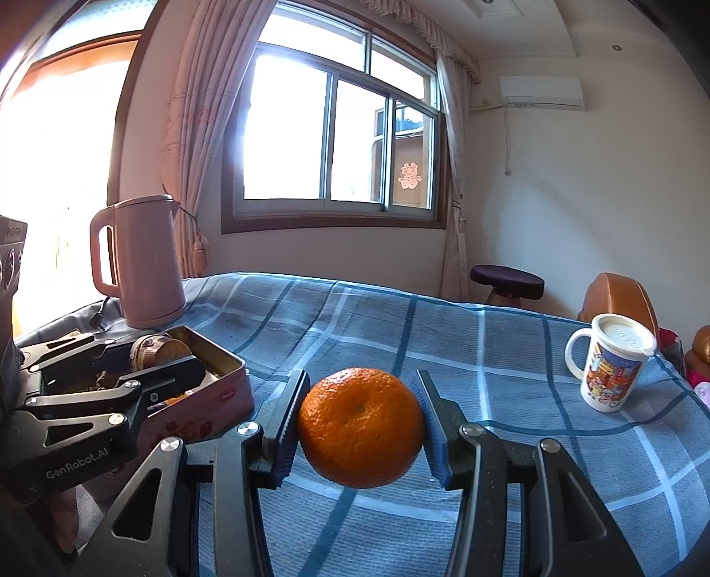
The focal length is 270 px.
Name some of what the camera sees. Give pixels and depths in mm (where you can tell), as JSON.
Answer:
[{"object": "cloth", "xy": [488, 346], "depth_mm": 329}, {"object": "tin", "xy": [209, 400], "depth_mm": 192}, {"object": "lidded white mug", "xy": [615, 364]}]

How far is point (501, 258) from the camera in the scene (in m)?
2.20

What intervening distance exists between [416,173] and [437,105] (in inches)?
28.35

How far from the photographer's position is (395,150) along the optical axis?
168.4 cm

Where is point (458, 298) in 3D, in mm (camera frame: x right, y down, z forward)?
(895, -70, 2331)

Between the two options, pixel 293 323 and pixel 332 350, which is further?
pixel 293 323

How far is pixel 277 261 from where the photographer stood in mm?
1311

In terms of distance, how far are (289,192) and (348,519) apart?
1471 millimetres

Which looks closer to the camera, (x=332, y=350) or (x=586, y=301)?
(x=332, y=350)

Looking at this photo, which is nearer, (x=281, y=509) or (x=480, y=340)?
(x=281, y=509)

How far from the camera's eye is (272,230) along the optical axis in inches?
48.91

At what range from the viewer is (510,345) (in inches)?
12.69

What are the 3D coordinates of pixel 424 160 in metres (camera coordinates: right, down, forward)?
(0.560, -1.232, 2.028)

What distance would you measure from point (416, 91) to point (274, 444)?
8.522ft

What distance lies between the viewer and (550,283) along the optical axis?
1892 millimetres

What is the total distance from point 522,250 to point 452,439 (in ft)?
8.07

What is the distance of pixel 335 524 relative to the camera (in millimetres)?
133

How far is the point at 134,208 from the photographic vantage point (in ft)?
1.04
